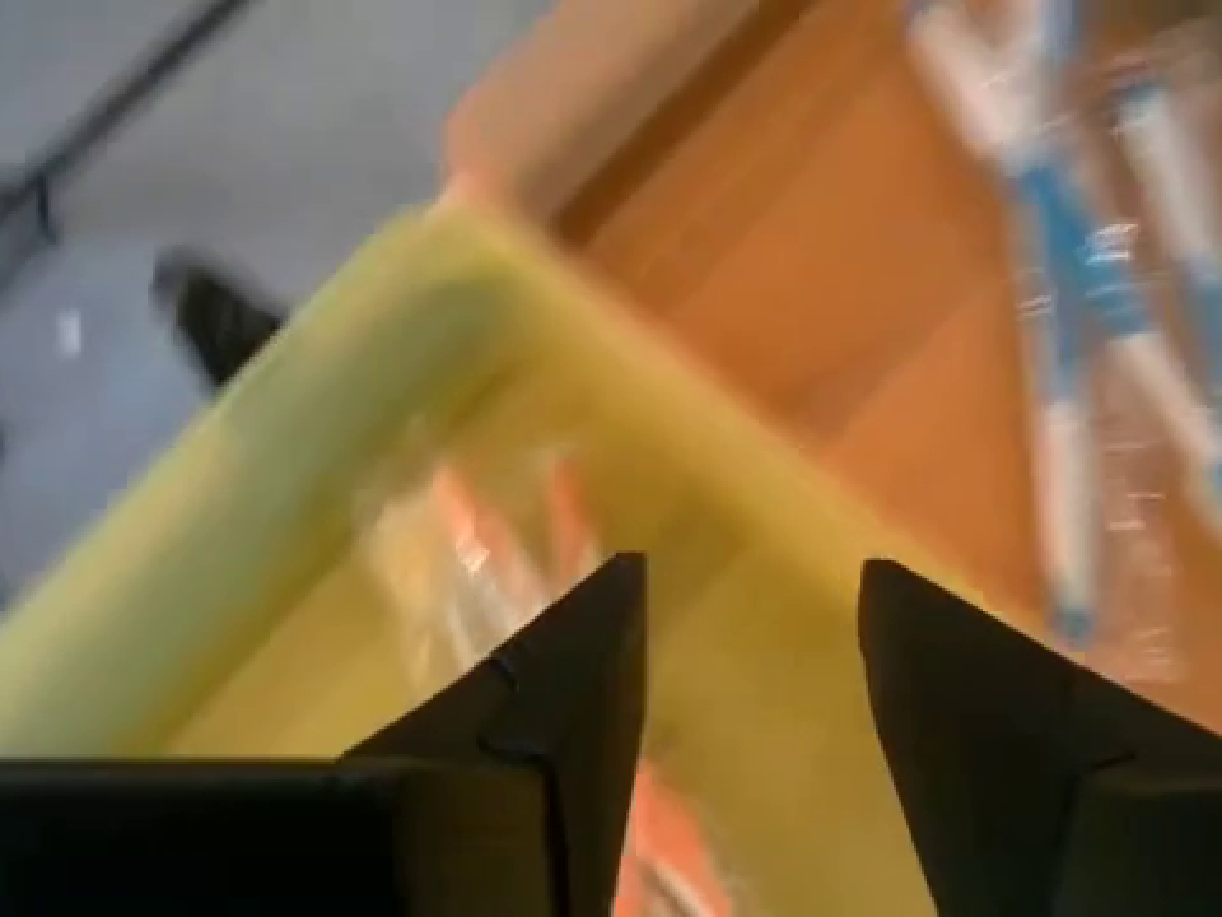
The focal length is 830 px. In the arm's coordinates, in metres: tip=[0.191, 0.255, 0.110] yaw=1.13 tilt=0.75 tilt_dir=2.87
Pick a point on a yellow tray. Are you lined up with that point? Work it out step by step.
Yellow tray: pixel (347, 406)
Going straight down, the gripper lands at: (789, 696)
Gap right in the image ≈ -0.097 m
Gap up in the image ≈ 0.062 m
Image right, in the arm's axes = (cos(yaw), sin(yaw)) = (cos(1.13), sin(1.13)) = (0.427, 0.904)
Image up, in the arm's axes = (-sin(yaw), cos(yaw)) = (-0.904, 0.427)
Move = gap right · image right + gap up · image up = -0.097 · (0.427, 0.904) + 0.062 · (-0.904, 0.427) = (-0.097, -0.061) m
Target = tip + move = (0.191, 0.255) + (-0.097, -0.061) = (0.094, 0.194) m
Distance to move = √((-0.097)² + (-0.061)²) = 0.115 m
Lined up (within 0.02 m)? 0.115 ≥ 0.02, so no
